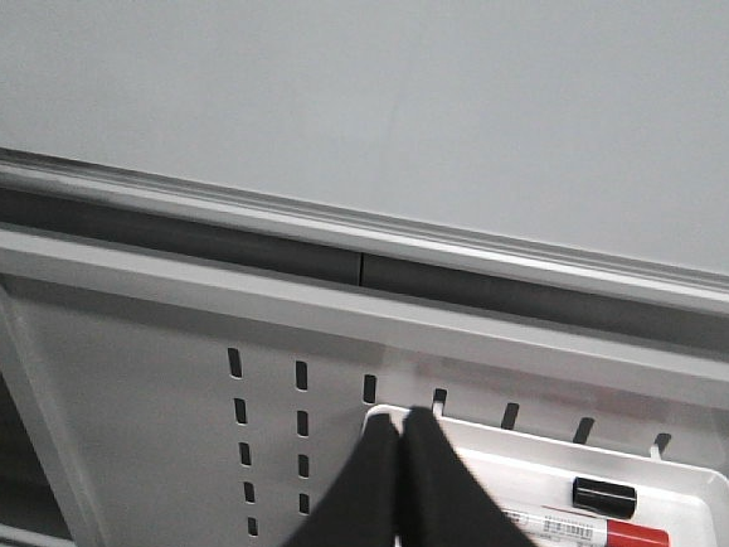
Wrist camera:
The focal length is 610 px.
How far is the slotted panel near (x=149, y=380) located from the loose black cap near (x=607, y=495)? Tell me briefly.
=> It's about 0.276 m.
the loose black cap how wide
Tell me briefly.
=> Around 0.017 m across.
